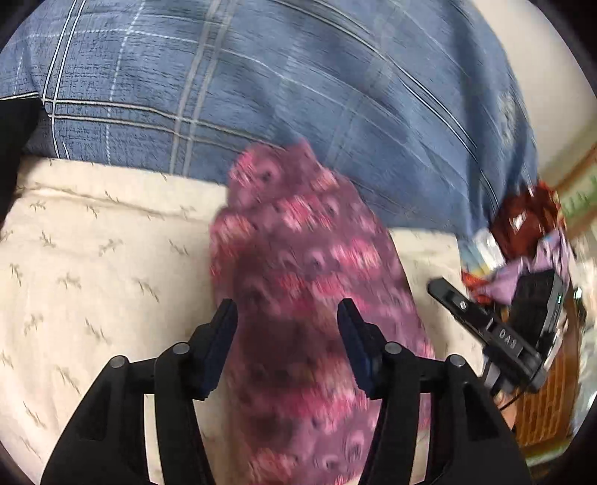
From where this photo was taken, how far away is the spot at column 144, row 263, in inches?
6.5 in
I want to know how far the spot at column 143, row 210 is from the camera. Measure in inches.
7.3 in
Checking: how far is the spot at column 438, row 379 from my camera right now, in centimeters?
6.1 cm
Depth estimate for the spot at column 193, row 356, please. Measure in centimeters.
7.1 cm
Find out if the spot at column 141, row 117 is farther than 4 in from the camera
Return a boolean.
True
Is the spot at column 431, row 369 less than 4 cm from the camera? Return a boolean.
False
